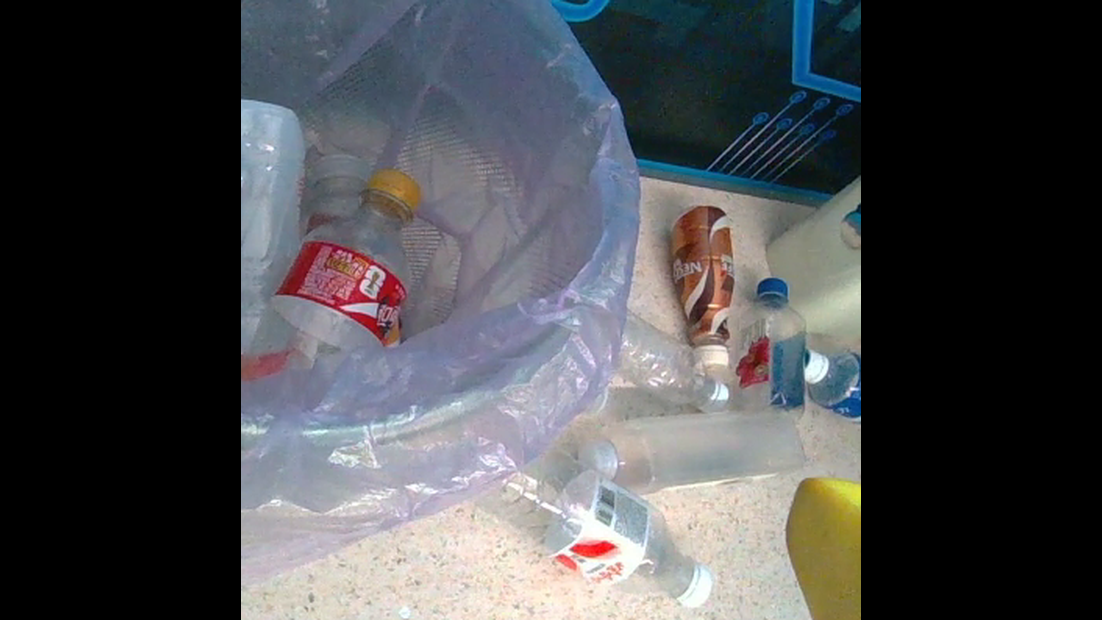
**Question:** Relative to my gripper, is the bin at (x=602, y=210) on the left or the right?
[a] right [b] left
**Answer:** a

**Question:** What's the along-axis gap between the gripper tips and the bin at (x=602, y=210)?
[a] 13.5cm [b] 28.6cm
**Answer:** a

